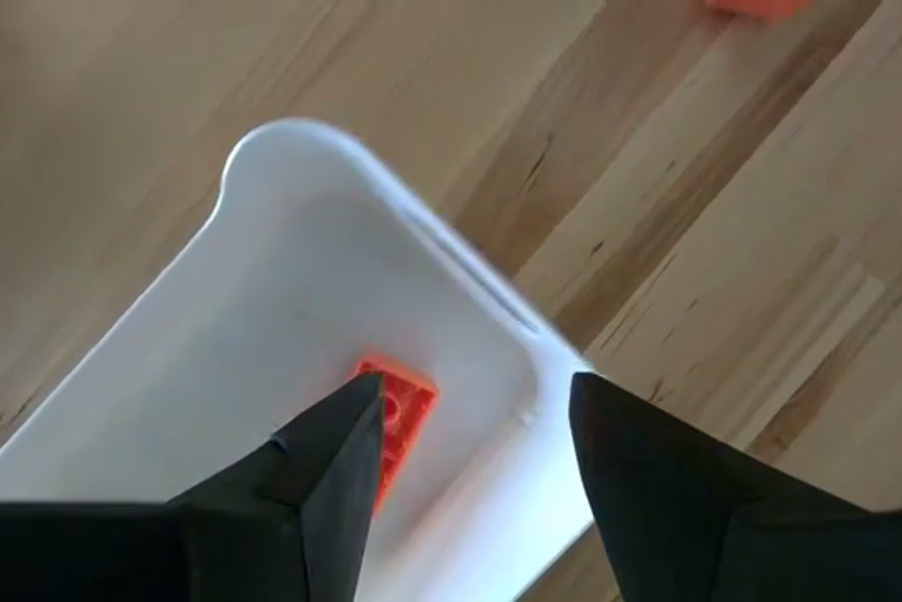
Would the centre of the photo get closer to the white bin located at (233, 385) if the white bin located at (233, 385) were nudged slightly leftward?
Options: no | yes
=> no
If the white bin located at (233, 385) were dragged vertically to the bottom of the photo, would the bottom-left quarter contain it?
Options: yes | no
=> yes
